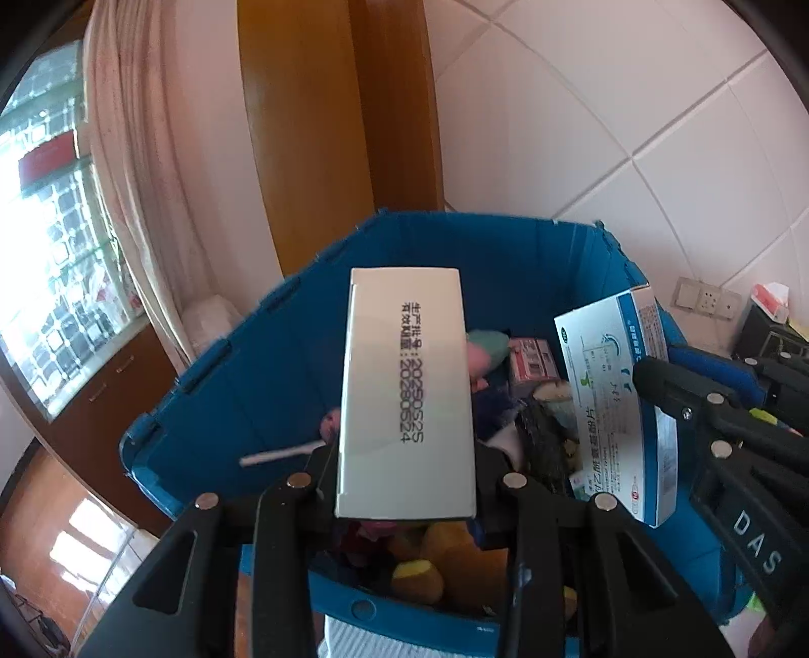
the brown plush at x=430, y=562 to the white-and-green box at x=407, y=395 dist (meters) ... 0.187
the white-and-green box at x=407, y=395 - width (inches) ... 1.4
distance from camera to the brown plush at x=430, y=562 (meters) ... 0.190
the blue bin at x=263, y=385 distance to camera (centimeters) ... 28.0
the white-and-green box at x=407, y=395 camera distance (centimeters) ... 8.2
